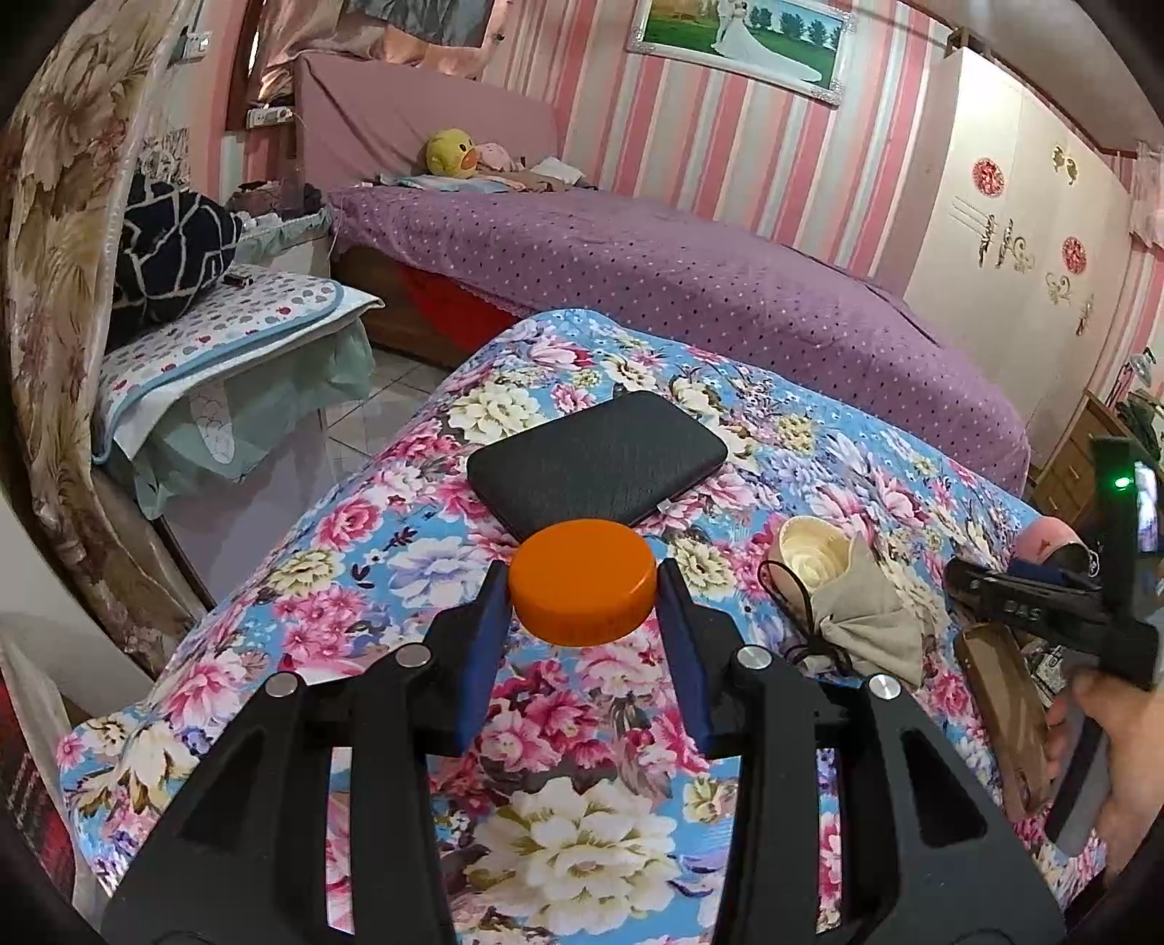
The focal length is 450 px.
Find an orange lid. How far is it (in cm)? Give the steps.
Location: (580, 578)
Opposite edges: (508, 582), (655, 582)
Size in pixels = 655 - 508 = 147 px
Actual size ~ 3.7 cm
Depth = focal length * actual size / size in pixels = 450 * 3.7 / 147 = 11.3 cm
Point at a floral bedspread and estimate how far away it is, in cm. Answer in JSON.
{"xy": [583, 818], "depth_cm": 11.7}
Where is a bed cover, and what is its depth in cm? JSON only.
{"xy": [673, 273], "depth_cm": 88.3}
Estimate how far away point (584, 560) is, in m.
0.12
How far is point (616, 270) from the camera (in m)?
0.90
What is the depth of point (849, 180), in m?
1.97
